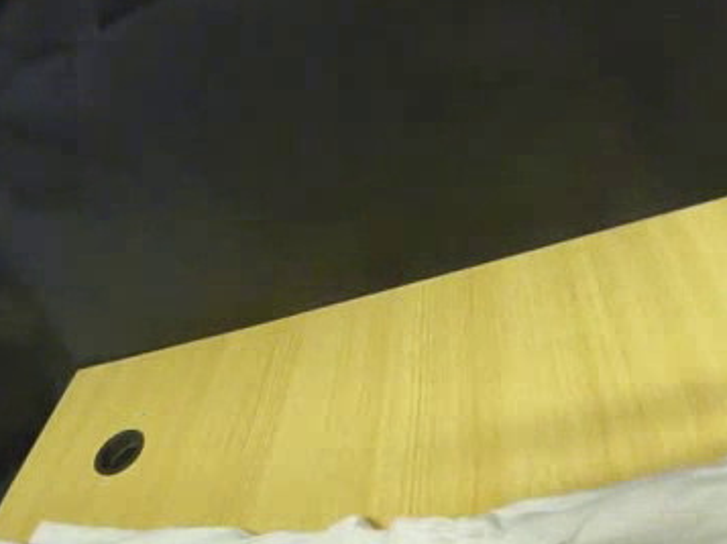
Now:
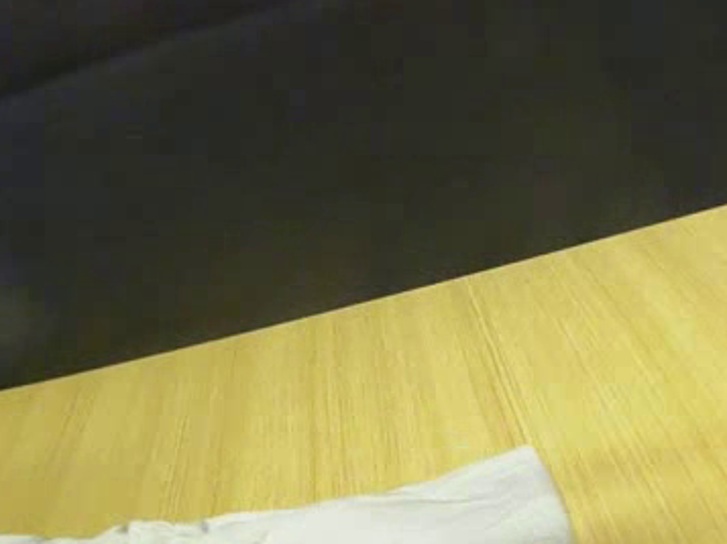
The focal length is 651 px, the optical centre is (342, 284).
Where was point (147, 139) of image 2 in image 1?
[382, 25]
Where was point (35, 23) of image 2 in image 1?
out of view
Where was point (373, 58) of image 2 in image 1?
out of view
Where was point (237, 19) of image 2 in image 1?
out of view
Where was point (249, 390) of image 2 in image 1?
[503, 335]
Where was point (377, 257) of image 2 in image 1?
[651, 174]
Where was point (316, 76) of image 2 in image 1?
out of view
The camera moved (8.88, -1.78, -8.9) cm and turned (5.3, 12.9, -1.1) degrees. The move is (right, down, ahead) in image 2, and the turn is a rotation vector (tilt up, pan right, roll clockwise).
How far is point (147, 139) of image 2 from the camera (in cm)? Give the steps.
Match in image 1: (382, 25)
Lens distortion: too large to triangulate
Depth ≈ 45.4 cm
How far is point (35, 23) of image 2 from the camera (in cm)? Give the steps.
Match in image 1: out of view, so can't triangulate
Depth ≈ 38.1 cm
